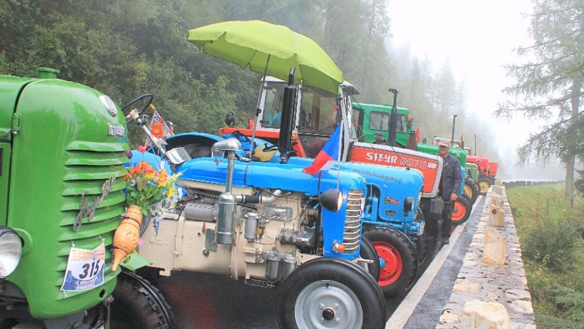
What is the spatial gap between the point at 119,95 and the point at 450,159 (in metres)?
9.64

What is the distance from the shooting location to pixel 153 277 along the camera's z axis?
15.0ft

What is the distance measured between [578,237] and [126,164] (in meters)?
13.8

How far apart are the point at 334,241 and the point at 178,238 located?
1421mm

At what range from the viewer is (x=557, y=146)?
2147cm

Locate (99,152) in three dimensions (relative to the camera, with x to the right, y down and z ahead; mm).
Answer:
(-982, -61, 2409)

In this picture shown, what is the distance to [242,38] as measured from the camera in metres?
4.96

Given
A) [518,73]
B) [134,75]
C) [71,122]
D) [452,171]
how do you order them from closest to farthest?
[71,122], [452,171], [134,75], [518,73]

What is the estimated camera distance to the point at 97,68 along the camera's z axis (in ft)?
41.7

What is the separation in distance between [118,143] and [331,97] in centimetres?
474

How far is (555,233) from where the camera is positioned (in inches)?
426

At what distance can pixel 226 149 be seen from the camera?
3869mm

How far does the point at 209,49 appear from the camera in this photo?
591 centimetres

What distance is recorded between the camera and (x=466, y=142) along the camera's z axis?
78.9 meters

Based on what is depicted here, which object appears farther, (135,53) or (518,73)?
(518,73)

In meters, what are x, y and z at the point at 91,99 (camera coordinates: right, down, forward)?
(-1.01, -0.33, 2.38)

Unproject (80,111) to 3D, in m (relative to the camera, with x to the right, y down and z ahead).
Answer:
(-1.02, -0.26, 2.28)

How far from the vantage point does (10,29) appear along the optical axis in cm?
1163

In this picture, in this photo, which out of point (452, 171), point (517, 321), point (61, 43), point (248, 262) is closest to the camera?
point (248, 262)

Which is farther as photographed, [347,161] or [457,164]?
[457,164]

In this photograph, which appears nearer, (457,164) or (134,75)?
(457,164)

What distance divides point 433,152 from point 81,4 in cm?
1092

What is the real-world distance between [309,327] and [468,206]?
32.8 ft
